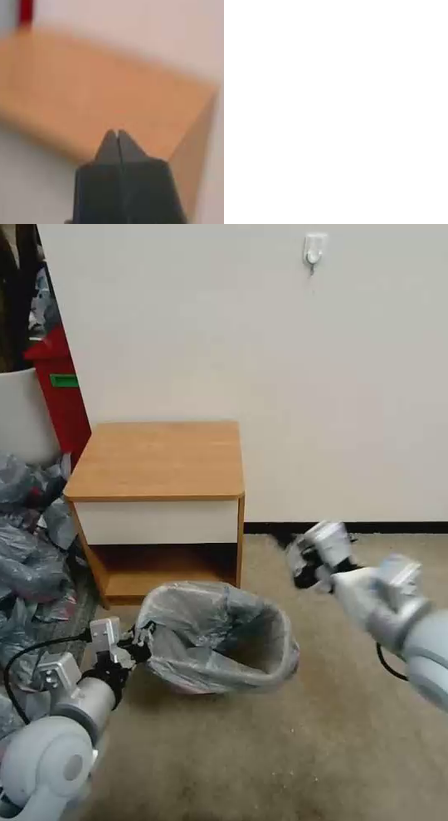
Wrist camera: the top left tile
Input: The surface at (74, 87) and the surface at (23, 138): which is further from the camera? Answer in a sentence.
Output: I'd go with the surface at (74, 87).
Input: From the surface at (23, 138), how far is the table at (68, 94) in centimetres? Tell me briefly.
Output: roughly 8.6 centimetres
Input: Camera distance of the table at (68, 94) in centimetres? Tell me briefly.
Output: Looks like 50.9 centimetres.
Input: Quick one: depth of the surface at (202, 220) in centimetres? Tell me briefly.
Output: Roughly 75.3 centimetres.
